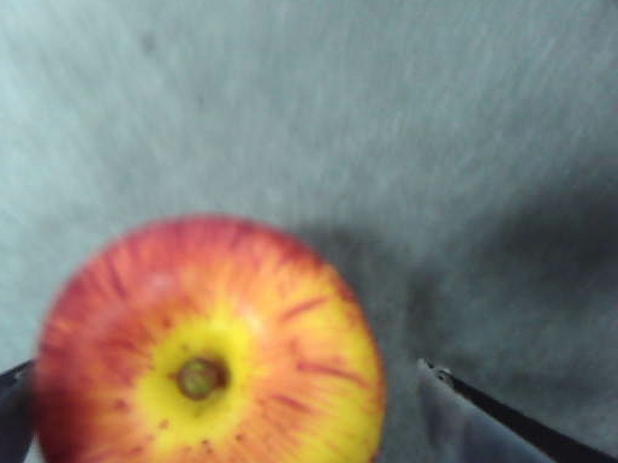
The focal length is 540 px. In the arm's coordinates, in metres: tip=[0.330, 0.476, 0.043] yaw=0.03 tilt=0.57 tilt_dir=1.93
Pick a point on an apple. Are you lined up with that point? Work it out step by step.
Apple: pixel (208, 387)
Spot straight below the gripper: (242, 374)
Error right in the picture ≈ 0.002 m
Error up in the picture ≈ -0.001 m
Picture right, in the arm's axes = (cos(yaw), sin(yaw)) = (cos(0.03), sin(0.03)) = (1.000, 0.030)
Picture up, in the arm's axes = (-sin(yaw), cos(yaw)) = (-0.030, 1.000)
Move = error right × picture right + error up × picture up = 0.002 × (1.000, 0.030) + (-0.001) × (-0.030, 1.000) = (0.002, -0.001) m
New position = tip + move = (0.330, 0.476) + (0.002, -0.001) = (0.332, 0.475) m
Length of the move = √(0.002² + (-0.001)²) = 0.002 m
Lined up (within 0.02 m)? 0.002 < 0.02, so yes
